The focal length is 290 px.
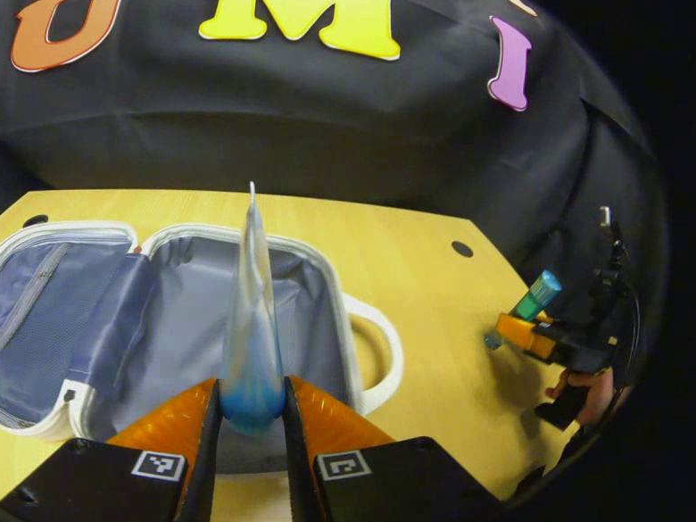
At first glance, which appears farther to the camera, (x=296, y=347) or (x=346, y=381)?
(x=296, y=347)

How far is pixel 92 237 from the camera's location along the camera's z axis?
0.237m

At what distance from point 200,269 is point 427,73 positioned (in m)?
0.556

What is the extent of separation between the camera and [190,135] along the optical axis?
39.3cm

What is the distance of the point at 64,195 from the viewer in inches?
13.48

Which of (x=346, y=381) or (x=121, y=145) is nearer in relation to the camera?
(x=346, y=381)

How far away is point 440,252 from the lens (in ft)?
1.798

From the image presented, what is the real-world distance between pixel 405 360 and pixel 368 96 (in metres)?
0.470

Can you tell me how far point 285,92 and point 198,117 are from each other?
155 mm

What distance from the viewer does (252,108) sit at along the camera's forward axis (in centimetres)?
39.7

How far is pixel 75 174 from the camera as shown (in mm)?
345

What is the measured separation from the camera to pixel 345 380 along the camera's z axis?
215mm

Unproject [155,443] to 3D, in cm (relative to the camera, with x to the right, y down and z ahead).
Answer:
(-5.7, 7.2, 6.1)

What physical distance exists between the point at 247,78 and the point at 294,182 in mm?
240

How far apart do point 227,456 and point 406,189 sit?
0.605 meters

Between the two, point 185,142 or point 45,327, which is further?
point 185,142

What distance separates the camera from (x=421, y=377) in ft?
1.019

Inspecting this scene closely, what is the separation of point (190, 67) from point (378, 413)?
1.977ft

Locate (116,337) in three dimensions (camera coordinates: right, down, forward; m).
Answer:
(-0.177, 0.073, 0.163)

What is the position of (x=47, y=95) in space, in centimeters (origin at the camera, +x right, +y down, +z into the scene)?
(-50.6, -37.3, 20.7)

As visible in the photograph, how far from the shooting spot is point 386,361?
0.309m
